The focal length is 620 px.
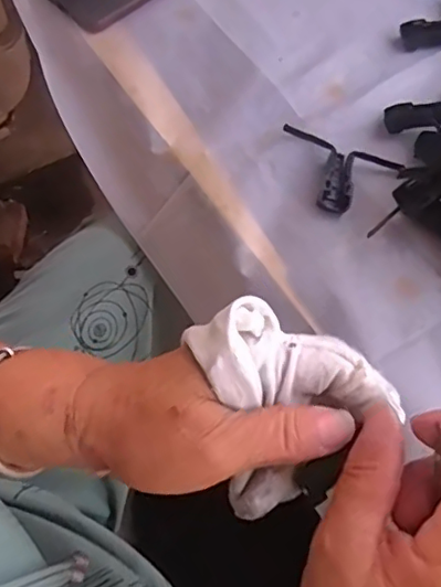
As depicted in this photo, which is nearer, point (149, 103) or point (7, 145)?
point (149, 103)

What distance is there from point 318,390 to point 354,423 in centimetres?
1.9

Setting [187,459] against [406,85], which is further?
[406,85]

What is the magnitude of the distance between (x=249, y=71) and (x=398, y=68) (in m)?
0.111

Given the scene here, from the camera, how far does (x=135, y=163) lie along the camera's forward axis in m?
0.450

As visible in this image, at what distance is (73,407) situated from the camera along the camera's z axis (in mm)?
261

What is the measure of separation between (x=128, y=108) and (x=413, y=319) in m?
0.254

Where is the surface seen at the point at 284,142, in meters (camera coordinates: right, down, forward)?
(0.043, -0.102, 0.417)

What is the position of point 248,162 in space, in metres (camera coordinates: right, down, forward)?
(0.018, -0.088, 0.412)

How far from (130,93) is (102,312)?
164mm

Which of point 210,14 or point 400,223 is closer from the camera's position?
point 400,223

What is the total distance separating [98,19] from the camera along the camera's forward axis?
1.598ft

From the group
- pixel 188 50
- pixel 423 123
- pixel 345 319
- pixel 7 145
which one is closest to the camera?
pixel 345 319

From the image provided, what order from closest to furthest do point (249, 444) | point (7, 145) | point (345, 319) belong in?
1. point (249, 444)
2. point (345, 319)
3. point (7, 145)

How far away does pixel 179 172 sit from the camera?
431 mm

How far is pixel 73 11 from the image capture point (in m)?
0.489

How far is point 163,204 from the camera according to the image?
444mm

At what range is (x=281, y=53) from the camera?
0.469m

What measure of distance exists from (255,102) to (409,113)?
0.108 m

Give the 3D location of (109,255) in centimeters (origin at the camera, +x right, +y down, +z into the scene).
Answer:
(-8.2, -2.9, 46.4)

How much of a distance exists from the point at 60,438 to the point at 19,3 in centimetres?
38.9

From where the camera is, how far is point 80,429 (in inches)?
10.15

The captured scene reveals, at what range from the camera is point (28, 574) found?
0.876ft
